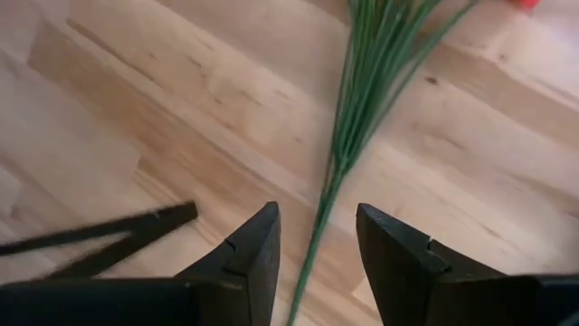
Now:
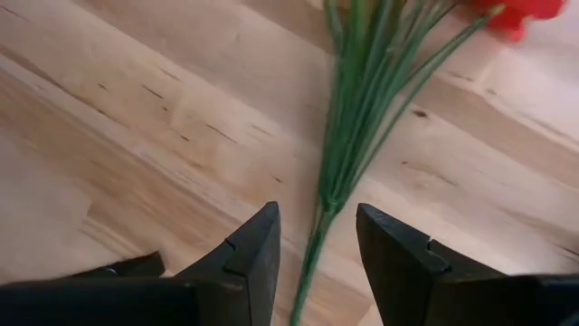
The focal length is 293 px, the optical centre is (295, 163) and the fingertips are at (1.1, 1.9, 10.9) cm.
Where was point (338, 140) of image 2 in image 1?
[349, 105]
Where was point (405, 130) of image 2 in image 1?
[416, 96]
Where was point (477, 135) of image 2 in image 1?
[486, 100]
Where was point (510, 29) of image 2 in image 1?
out of view
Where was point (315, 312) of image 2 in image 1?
[326, 262]
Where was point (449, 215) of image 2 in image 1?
[455, 177]
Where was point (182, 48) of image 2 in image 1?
[219, 22]
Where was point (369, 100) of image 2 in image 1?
[378, 67]
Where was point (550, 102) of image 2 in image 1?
[565, 67]
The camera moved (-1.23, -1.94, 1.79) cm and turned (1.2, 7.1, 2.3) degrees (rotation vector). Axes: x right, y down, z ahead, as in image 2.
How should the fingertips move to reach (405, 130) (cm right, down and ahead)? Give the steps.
Same point in image 1: (416, 96)
Lens distortion: small
Corrected for the turn = (416, 96) rotated by (-1.2, -7.1, -2.3) degrees = (372, 101)
Parallax in x = 372 - 405 = -33 px
Pixels from centre = 372 - 295 = 77 px
Depth = (focal length * move right - pixels from centre * move ahead) / parallax = (293 * (-1.23) - 77 * 1.79) / (-33) = (-360.39 - 137.83) / (-33) = -498.22 / (-33) = 15.1 cm
Right of the camera = (x - centre x) * depth / focal length = (405 - 295) * 15.1 / 293 = 5.7 cm
Down from the camera = (y - centre y) * depth / focal length = (130 - 163) * 15.1 / 293 = -1.7 cm
Offset = (right, down, depth) - fingertips = (5.7, -1.7, 15.1) - (1.1, 1.9, 10.9) = (4.6, -3.6, 4.2) cm
If I closed now, would that point be between the fingertips? no
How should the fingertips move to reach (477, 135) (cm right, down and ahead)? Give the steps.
Same point in image 1: (486, 100)
Lens distortion: small
Corrected for the turn = (486, 100) rotated by (-1.2, -7.1, -2.3) degrees = (435, 104)
Parallax in x = 435 - 477 = -42 px
Pixels from centre = 435 - 295 = 140 px
Depth = (focal length * move right - pixels from centre * move ahead) / parallax = (293 * (-1.23) - 140 * 1.79) / (-42) = (-360.39 - 250.6) / (-42) = -610.99 / (-42) = 14.5 cm
Right of the camera = (x - centre x) * depth / focal length = (477 - 295) * 14.5 / 293 = 9.0 cm
Down from the camera = (y - centre y) * depth / focal length = (135 - 163) * 14.5 / 293 = -1.4 cm
Offset = (right, down, depth) - fingertips = (9.0, -1.4, 14.5) - (1.1, 1.9, 10.9) = (7.9, -3.3, 3.6) cm
If I closed now, would that point be between the fingertips? no
